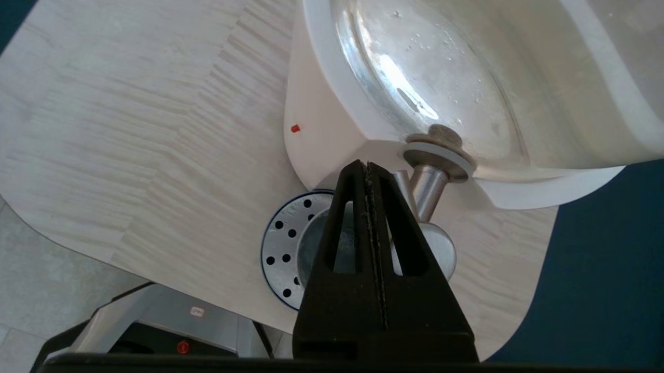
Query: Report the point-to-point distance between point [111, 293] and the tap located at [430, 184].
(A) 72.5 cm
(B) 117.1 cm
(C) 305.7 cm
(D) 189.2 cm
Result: (B)
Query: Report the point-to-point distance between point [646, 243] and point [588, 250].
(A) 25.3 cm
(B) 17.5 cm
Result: (B)
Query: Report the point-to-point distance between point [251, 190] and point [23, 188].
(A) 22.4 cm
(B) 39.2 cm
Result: (A)
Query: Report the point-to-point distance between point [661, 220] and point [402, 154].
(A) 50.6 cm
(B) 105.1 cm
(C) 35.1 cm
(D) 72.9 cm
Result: (B)
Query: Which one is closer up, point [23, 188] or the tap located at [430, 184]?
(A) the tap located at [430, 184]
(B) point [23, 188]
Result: (A)
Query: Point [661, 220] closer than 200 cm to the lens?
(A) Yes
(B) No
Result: (A)
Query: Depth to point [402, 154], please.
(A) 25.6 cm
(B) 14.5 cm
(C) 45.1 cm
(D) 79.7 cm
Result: (B)
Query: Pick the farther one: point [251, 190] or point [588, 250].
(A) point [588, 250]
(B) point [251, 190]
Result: (A)
